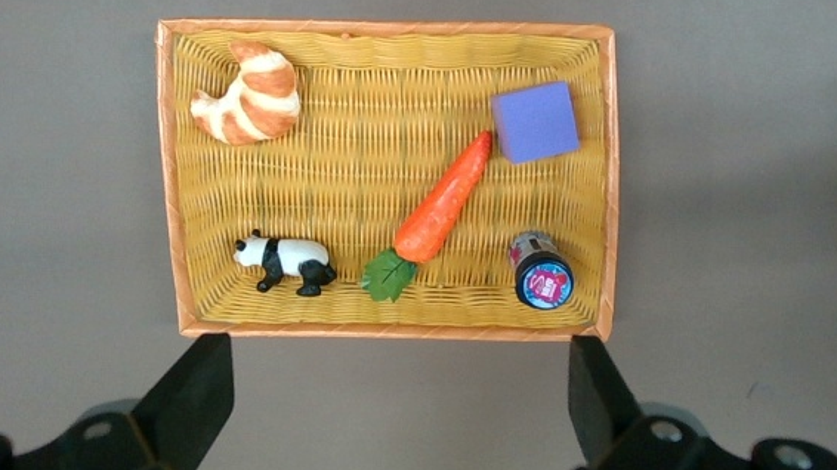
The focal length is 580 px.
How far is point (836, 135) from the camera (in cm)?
56.4
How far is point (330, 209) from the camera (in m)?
0.56
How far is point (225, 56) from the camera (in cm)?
53.3
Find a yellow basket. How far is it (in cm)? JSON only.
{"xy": [394, 93], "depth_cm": 55.2}
